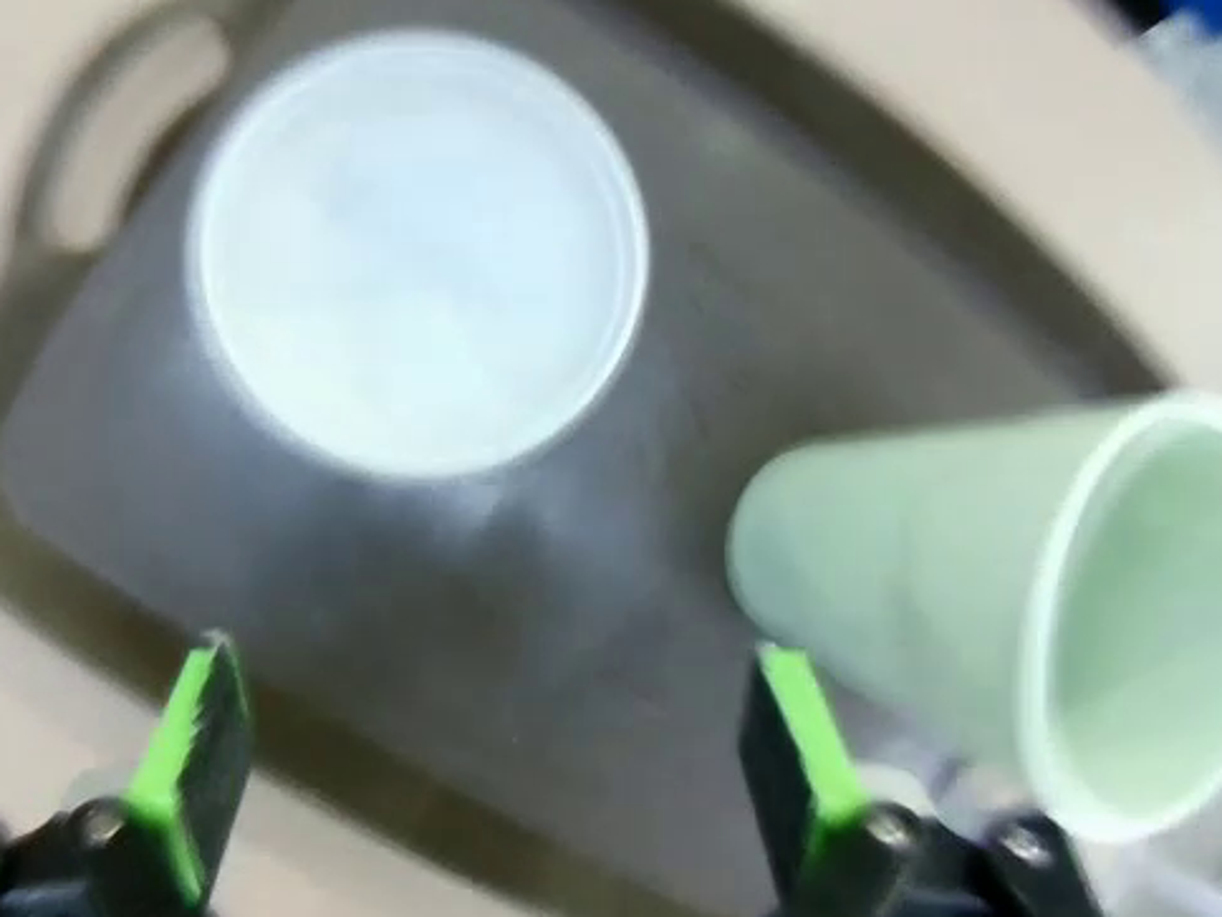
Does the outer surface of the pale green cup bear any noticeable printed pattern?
No, the outer surface of the cup appears plain, with no noticeable printed pattern.
What is the distance between the camera and the white bowl @ (417, 251)?
9.9 inches.
Would you say the white bowl @ (417, 251) is wider than 6 inches? Write 1 for yes and 0 for no.
0
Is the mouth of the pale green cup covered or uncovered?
Uncovered.
What is the depth value of the green tumbler @ (1003, 584)?
5.6 inches.
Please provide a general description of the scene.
A dark tray with a handle rests on a light beige surface, with a round white object and a pale green cup in view. Two gripper fingers with bright green parts are visible along the lower edge of the image.
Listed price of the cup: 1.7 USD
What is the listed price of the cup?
The listed price of the cup is 1.7 USD.
